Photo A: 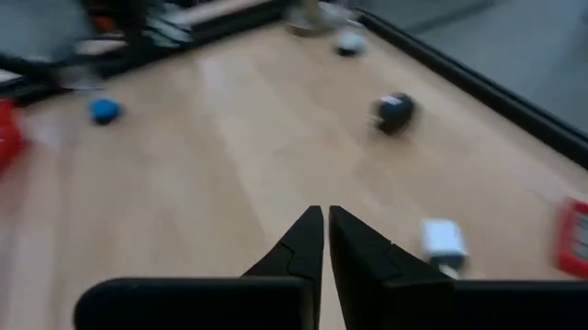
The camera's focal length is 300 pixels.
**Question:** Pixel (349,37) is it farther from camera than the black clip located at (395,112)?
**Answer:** Yes.

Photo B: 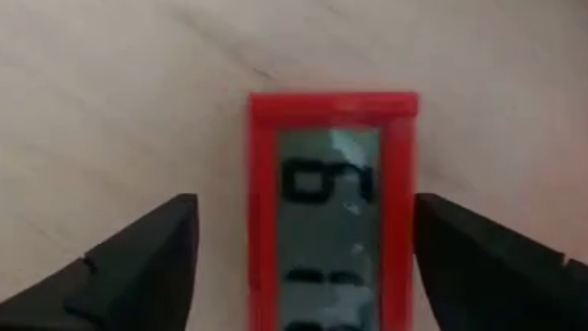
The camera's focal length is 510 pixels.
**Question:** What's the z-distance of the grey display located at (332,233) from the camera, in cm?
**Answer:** Approx. 10.0 cm.

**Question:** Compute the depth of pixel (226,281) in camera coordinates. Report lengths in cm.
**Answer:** Approx. 11.7 cm.

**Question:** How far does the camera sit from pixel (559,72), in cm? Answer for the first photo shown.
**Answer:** Approx. 161.8 cm.

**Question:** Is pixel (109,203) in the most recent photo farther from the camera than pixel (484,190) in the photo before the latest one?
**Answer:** No.

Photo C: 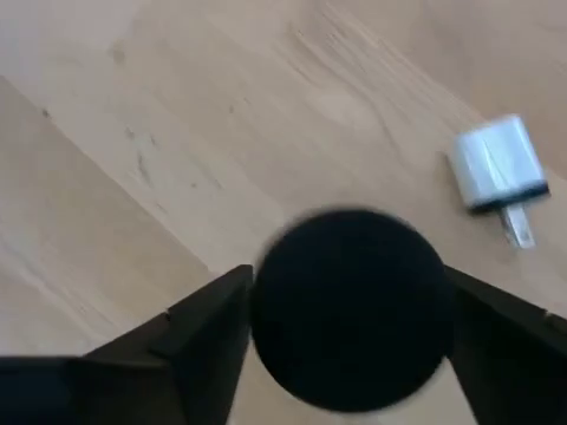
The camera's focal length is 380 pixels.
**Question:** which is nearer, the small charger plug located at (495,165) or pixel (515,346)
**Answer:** Pixel (515,346).

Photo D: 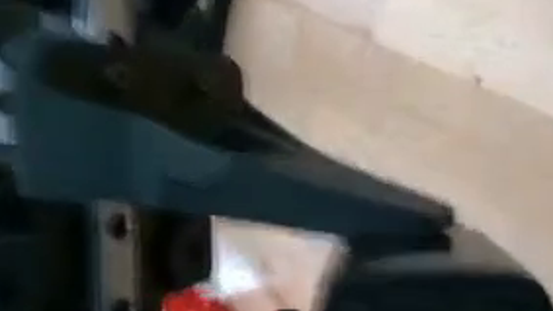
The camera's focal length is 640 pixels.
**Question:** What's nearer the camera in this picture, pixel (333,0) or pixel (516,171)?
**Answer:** Pixel (516,171).

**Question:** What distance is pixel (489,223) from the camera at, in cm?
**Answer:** Approx. 27.9 cm.

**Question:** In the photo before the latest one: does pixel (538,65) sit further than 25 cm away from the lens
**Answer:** No.

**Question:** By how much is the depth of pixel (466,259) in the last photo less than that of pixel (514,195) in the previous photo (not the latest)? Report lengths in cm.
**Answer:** 4.6 cm.

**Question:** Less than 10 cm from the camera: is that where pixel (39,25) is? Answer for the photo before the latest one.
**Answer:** No.

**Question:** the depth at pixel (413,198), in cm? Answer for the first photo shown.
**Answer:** Approx. 28.5 cm.

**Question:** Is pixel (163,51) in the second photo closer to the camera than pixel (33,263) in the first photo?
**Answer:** Yes.

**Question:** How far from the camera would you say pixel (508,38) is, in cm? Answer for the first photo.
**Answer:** Approx. 189.4 cm.

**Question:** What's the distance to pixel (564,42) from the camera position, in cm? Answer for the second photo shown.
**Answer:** Approx. 11.7 cm.

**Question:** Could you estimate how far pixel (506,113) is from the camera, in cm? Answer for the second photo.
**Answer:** Approx. 11.8 cm.

